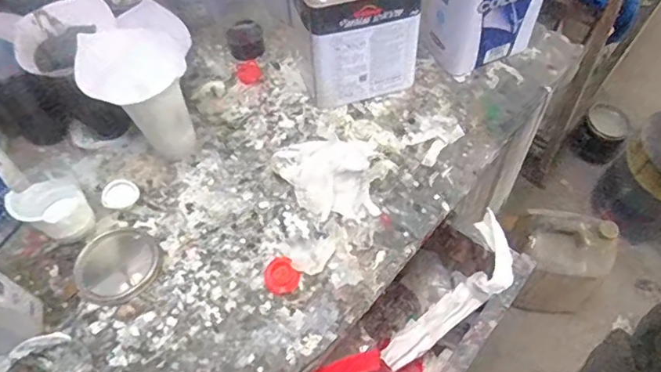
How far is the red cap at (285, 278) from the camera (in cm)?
64.3
